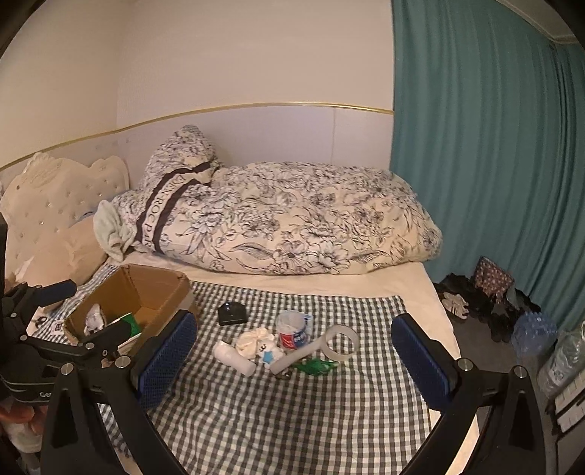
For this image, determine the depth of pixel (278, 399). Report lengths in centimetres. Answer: Depth: 36.1 cm.
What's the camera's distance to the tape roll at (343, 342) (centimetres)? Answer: Roughly 48.6 cm.
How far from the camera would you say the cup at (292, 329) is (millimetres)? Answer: 440 mm from the camera.
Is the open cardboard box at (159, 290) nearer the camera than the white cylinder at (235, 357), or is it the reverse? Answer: The white cylinder sits closer.
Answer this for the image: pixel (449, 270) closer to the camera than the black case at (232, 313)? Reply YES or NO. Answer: NO
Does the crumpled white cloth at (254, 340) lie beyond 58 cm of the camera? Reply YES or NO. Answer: NO
